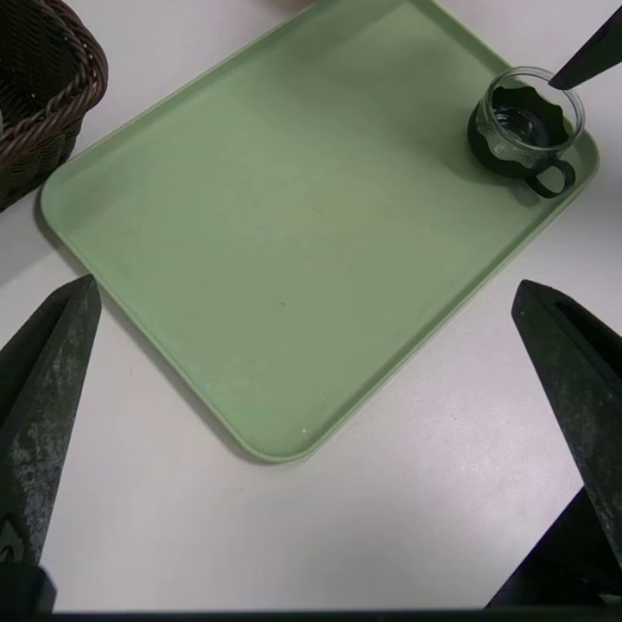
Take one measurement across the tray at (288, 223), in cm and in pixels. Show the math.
True size ≈ 27.0 cm
Edge pixels: (208, 73), (444, 322)
Size in pixels = √((444 - 208)² + (322 - 73)²) = 343 px
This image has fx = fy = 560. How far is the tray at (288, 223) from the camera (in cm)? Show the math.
Depth = focal length × true size / size in pixels = 560 × 27.0 / 343 = 44.1 cm
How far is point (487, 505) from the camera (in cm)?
36.1
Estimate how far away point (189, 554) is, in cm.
33.8
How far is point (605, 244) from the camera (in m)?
0.434
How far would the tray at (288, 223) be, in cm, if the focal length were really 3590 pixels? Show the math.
Depth = focal length × true size / size in pixels = 3590 × 27.0 / 343 = 282.6 cm
